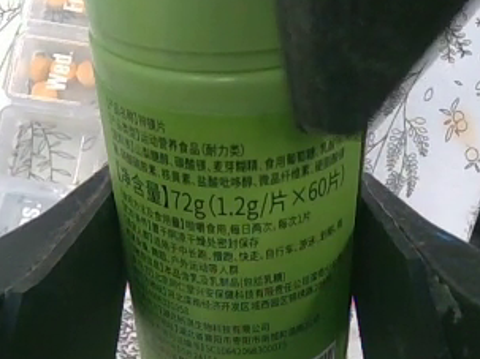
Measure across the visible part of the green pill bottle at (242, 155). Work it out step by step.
Real size ≈ 4.3 cm
Opposite edges: (113, 177), (358, 137)
Apparent size = √((358 - 113)² + (177 - 137)²) = 248 px
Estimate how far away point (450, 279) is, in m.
0.08
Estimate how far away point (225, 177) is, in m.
0.10
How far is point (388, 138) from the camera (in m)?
0.26
